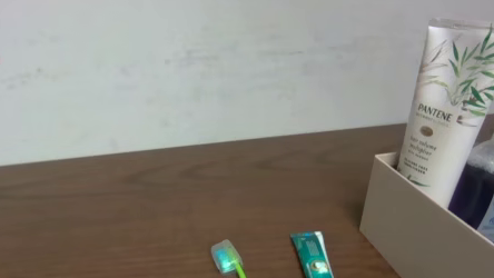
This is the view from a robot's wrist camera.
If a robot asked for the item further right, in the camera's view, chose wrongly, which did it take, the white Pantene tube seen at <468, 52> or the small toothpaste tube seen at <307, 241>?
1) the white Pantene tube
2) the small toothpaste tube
2)
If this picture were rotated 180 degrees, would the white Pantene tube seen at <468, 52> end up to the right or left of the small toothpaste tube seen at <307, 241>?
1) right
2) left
2)
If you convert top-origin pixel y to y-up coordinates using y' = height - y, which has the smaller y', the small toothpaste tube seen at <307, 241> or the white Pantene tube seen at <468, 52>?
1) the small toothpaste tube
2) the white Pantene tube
1)
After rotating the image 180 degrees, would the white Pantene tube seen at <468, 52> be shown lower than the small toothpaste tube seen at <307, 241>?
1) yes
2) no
1)
